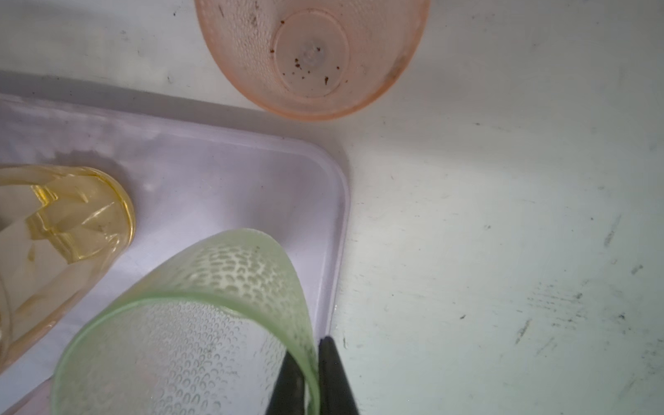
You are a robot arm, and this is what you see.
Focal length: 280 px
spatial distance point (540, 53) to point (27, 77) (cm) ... 30
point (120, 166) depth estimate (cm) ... 16
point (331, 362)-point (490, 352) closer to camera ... point (331, 362)
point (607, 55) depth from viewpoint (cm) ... 17
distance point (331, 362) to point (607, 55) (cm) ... 22
